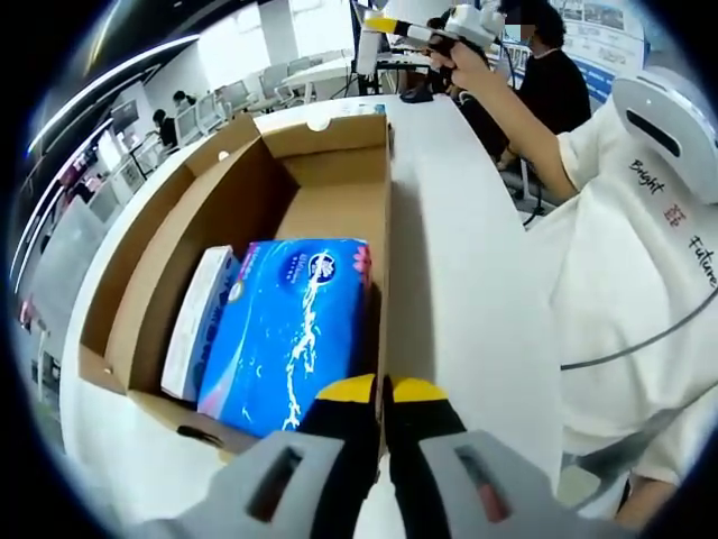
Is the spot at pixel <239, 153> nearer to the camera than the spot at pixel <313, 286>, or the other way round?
The spot at pixel <313, 286>
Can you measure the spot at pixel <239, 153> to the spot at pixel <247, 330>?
20.3 cm
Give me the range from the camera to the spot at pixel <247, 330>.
12.2 cm
